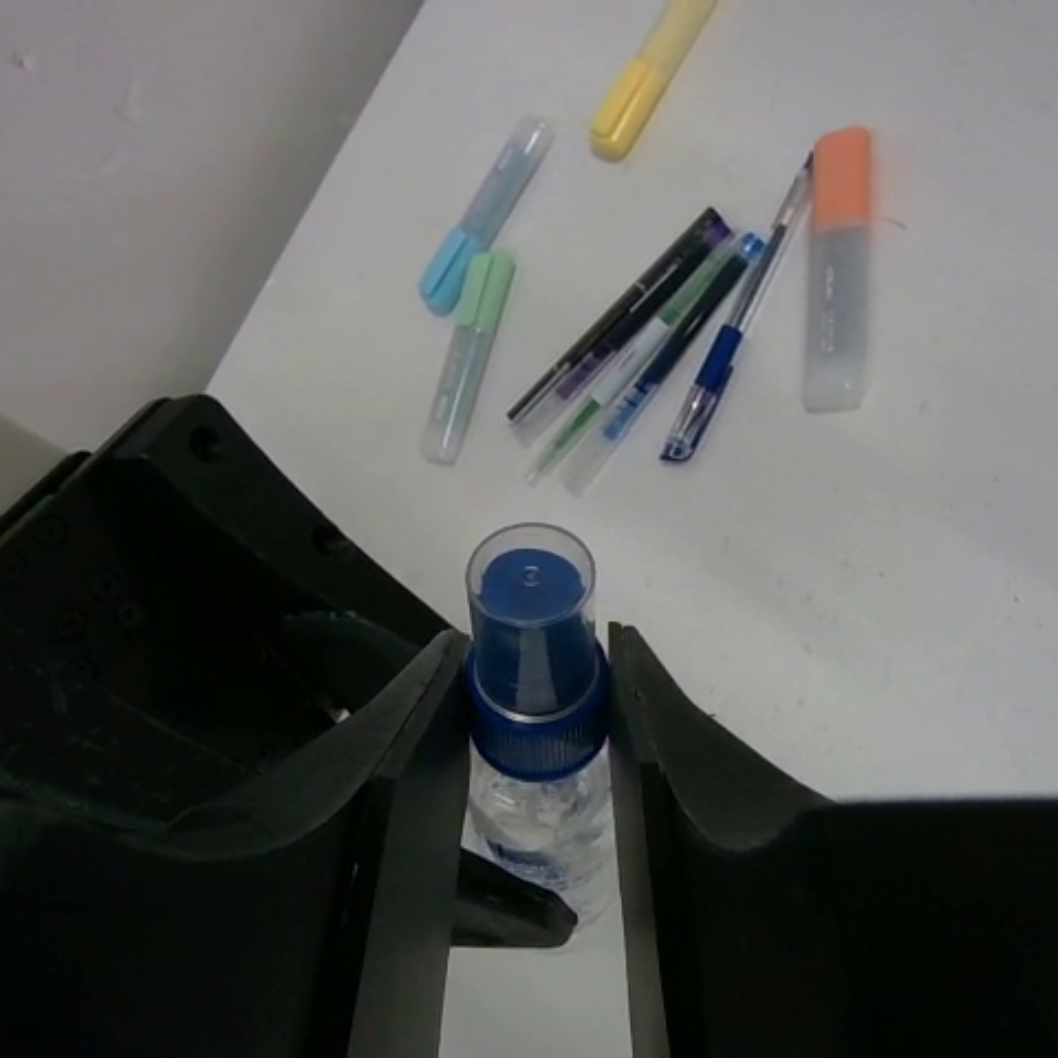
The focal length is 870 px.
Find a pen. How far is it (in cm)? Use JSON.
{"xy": [713, 375], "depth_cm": 38.0}
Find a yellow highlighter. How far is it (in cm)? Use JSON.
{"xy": [629, 104], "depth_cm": 43.4}
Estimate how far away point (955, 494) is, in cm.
31.8
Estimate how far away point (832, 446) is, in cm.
34.9
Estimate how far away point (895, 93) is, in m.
0.364
